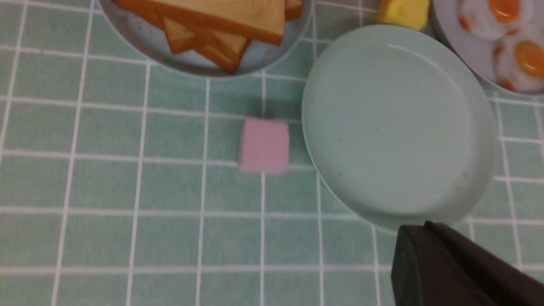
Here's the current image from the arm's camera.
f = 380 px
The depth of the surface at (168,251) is 30cm.
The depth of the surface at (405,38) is 38cm.
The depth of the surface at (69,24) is 33cm.
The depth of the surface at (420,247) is 10cm.
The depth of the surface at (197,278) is 30cm.
